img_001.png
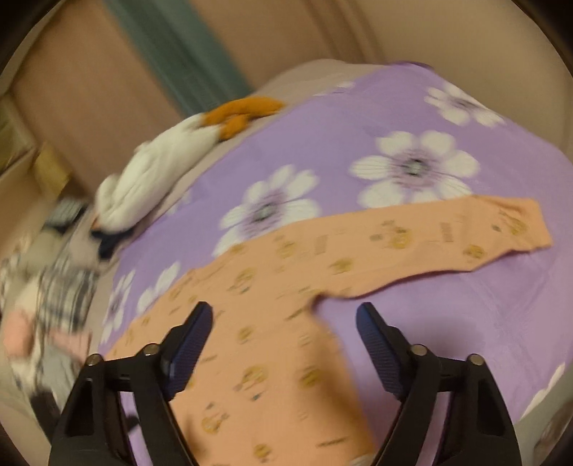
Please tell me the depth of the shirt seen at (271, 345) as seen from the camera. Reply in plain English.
It's roughly 243 millimetres from the lens.
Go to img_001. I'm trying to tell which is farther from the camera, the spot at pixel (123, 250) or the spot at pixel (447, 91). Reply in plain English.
That's the spot at pixel (123, 250).
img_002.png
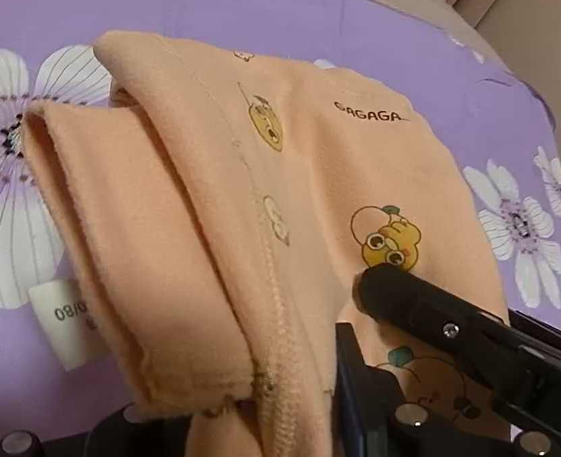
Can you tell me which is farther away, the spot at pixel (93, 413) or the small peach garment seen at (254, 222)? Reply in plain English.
the spot at pixel (93, 413)
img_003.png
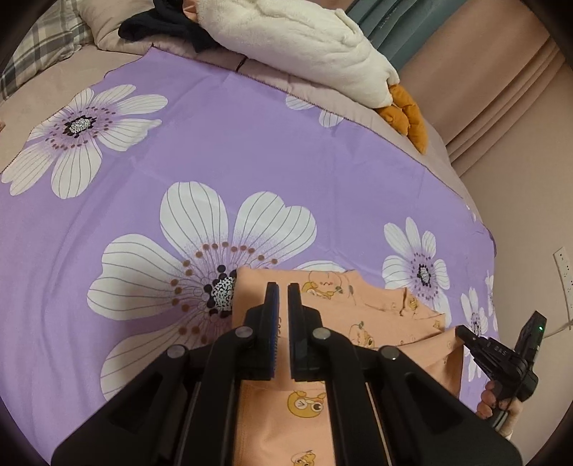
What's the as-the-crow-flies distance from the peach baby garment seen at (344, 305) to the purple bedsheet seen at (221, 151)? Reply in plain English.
Somewhere around 229 millimetres.
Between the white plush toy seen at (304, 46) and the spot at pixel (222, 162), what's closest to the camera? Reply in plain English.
The nearer one is the spot at pixel (222, 162).
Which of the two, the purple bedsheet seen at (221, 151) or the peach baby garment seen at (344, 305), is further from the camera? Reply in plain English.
The purple bedsheet, I'd say.
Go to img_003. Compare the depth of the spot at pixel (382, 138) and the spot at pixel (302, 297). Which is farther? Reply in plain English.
I think the spot at pixel (382, 138).
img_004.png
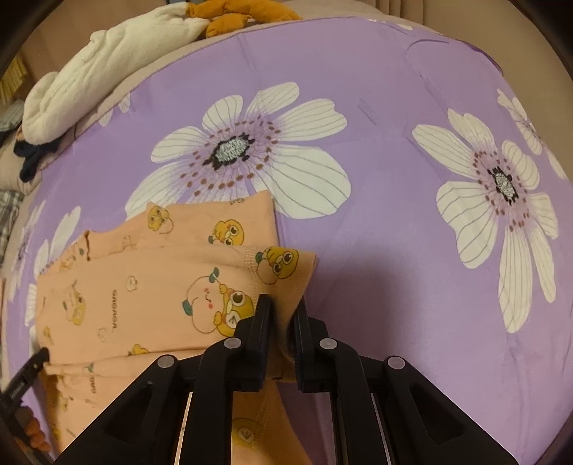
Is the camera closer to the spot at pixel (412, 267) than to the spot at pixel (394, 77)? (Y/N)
Y
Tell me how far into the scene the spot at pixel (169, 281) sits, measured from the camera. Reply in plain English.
Depth: 134 millimetres.
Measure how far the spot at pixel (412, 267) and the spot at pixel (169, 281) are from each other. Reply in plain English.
It's about 161 millimetres.
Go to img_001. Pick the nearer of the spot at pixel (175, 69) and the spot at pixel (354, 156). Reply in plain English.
The spot at pixel (354, 156) is the nearer one.
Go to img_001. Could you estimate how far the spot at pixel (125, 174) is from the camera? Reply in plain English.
Estimated at 615 millimetres.
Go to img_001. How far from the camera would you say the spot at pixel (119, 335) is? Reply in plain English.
424 millimetres.
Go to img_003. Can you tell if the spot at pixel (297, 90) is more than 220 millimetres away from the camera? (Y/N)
Y
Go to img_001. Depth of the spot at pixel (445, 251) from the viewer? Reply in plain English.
The spot at pixel (445, 251) sits about 209 millimetres away.
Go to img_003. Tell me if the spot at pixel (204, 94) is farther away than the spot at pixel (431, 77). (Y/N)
N
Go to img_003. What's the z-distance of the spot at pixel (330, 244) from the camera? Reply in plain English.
I'd estimate 259 millimetres.
